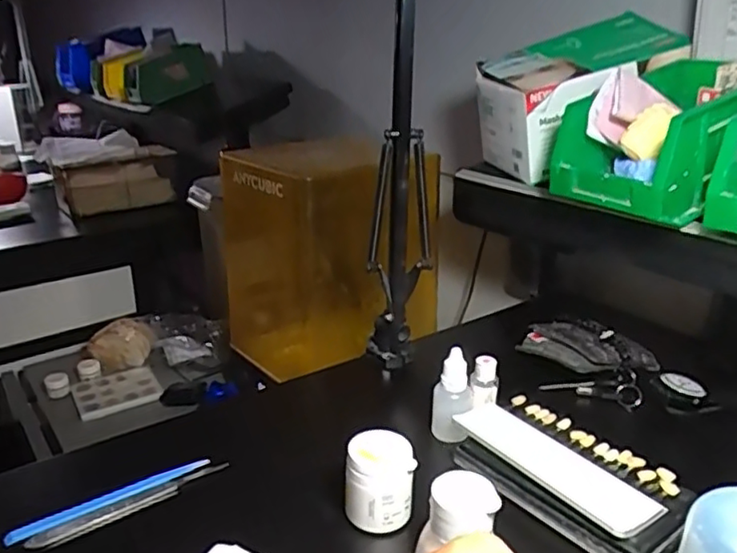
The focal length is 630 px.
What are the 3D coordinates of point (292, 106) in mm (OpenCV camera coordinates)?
(-156, -348, 1286)

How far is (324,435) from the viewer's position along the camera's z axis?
0.51 metres

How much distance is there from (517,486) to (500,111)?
33.7cm

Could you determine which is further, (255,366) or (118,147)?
(118,147)

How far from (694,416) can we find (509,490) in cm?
20.8

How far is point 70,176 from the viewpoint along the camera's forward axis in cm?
112.9

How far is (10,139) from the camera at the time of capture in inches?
58.15

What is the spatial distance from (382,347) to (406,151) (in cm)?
20.3

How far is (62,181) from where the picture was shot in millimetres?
1165

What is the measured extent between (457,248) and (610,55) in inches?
16.56

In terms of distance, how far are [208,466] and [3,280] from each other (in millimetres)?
718

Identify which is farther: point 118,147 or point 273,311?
point 273,311

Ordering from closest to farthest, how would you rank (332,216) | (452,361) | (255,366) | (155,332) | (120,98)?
(452,361) → (332,216) → (255,366) → (155,332) → (120,98)

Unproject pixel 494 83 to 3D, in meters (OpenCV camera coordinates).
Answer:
(0.119, -0.181, 0.596)

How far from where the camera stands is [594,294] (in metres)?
0.80

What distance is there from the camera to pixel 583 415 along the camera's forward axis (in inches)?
23.23

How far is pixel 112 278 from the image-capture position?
1109 mm

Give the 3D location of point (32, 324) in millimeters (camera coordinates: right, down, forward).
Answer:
(-575, 83, 1055)

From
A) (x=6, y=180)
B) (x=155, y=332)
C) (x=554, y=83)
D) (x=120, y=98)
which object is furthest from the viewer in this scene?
(x=120, y=98)

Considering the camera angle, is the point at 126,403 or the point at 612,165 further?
the point at 126,403

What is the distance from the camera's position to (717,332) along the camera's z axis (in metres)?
0.69

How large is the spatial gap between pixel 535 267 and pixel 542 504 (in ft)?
1.41

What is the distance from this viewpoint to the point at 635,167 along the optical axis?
0.48m
